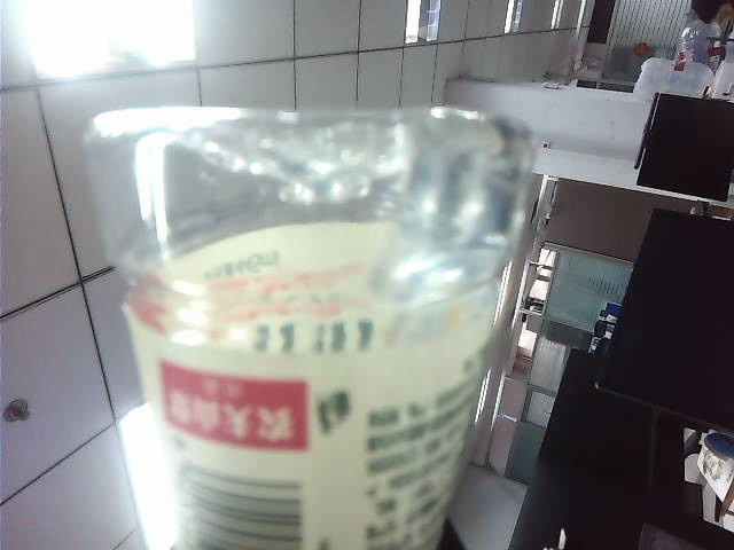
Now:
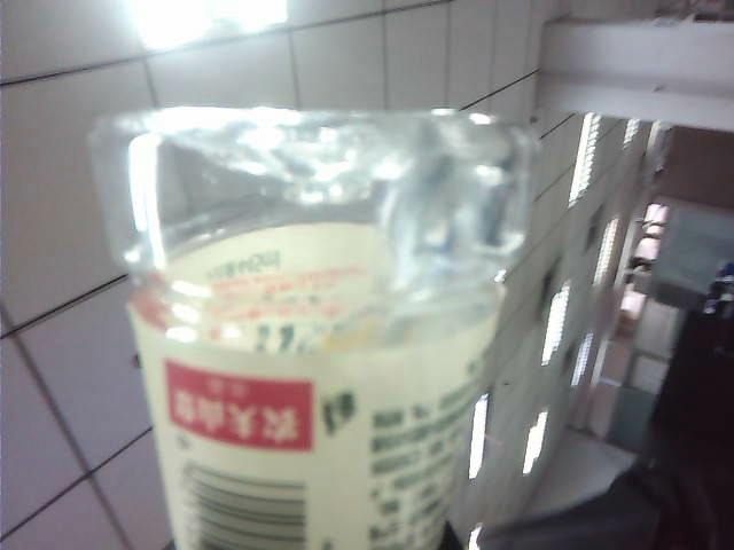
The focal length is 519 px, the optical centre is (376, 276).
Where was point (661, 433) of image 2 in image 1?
[549, 466]
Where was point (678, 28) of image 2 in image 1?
[565, 91]
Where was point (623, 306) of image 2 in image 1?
[519, 343]
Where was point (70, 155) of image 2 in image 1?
out of view
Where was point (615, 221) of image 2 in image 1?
[510, 265]
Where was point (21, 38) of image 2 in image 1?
out of view
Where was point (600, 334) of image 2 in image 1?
[499, 371]
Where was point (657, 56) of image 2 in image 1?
[545, 116]
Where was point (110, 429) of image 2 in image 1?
out of view
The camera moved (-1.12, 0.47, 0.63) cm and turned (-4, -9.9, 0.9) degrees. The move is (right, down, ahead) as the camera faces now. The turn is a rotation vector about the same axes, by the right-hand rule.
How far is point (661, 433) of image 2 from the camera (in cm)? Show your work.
In image 1: (549, 466)
Lens distortion: small
Without the rotation = (549, 466) rotated by (4, 9.9, -0.9) degrees = (653, 435)
Disparity in x = 653 - 661 = -8 px, too small to triangulate
Depth ≈ 114.0 cm
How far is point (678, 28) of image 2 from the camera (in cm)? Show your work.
In image 1: (565, 91)
Lens distortion: small
Without the rotation = (565, 91) rotated by (4, 9.9, -0.9) degrees = (679, 27)
Disparity in x = 679 - 678 = 1 px, too small to triangulate
Depth ≈ 318.9 cm
